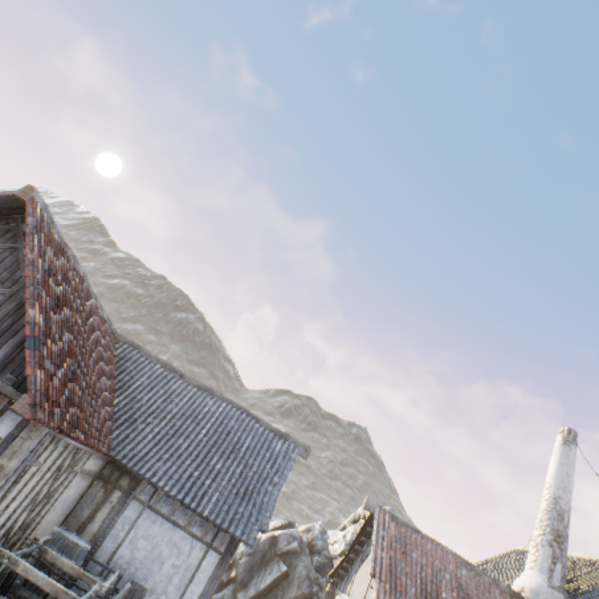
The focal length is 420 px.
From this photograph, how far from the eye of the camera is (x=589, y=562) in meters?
17.4

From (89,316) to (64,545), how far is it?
5.16m

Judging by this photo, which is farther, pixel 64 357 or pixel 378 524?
pixel 378 524

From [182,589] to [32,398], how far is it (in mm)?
7381

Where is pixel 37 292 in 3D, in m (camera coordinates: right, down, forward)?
(-4.52, -0.16, 7.59)

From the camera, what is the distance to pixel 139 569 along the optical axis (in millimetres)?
11342

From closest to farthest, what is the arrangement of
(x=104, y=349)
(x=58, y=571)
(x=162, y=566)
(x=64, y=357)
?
(x=64, y=357)
(x=58, y=571)
(x=162, y=566)
(x=104, y=349)

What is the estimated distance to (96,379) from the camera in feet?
35.9

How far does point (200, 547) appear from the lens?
11.7m

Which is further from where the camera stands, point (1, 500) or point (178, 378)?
point (178, 378)

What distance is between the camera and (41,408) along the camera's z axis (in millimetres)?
6890

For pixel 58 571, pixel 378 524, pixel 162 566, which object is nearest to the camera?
pixel 58 571

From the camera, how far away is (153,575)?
11324 mm

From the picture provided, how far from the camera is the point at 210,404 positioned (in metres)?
14.4

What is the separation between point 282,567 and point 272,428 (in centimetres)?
920

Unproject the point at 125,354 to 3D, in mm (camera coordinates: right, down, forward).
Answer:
(-5738, 1759, 14569)

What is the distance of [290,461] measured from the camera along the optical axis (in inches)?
547

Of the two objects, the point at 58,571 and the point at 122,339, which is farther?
the point at 122,339

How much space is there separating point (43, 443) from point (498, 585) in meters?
14.7

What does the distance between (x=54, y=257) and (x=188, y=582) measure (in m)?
8.57

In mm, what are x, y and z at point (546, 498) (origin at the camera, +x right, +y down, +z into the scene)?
(9271, 7376, 16087)

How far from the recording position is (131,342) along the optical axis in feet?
49.5

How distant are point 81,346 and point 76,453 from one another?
2.25 meters
